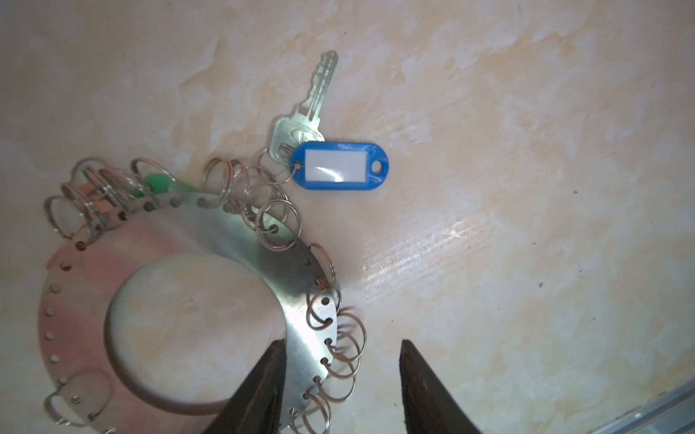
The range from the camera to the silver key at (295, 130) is 117mm.
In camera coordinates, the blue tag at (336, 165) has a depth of 120mm.
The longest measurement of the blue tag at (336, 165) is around 49mm.
